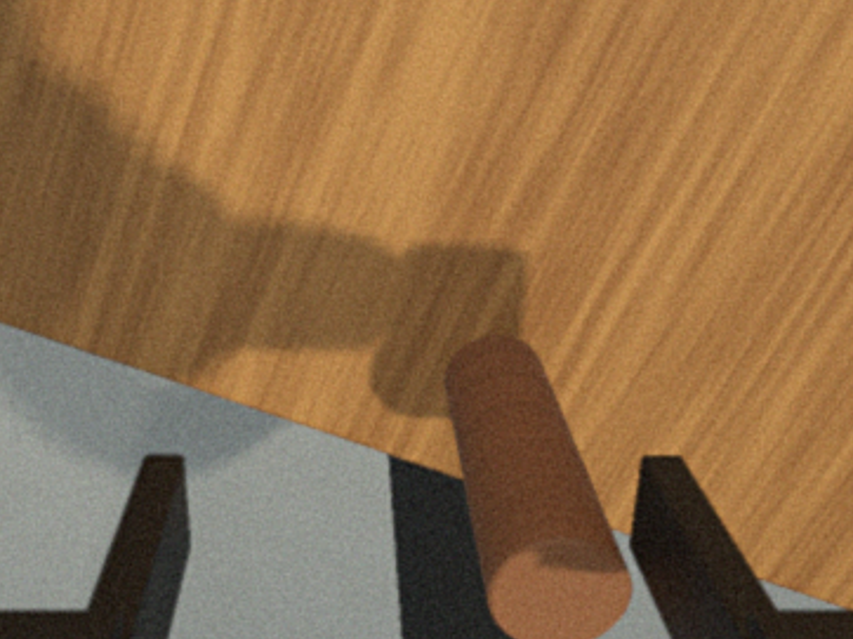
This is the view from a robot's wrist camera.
Lining my fingers up with the surface at 587,213 takes a sideways move of 40 millimeters right.
The planar move that aligns the end effector with the surface at 526,29 is 25 millimeters right and 64 millimeters up.
Measured from the fingertips, the cylinder at 531,501 is 21 millimeters away.
To bring the jaws onto the surface at 587,213 vertically in the wrist view, the gripper should travel 26 millimeters up.
The along-axis distance from the fingertips to the surface at 526,29 works out to 57 millimeters.
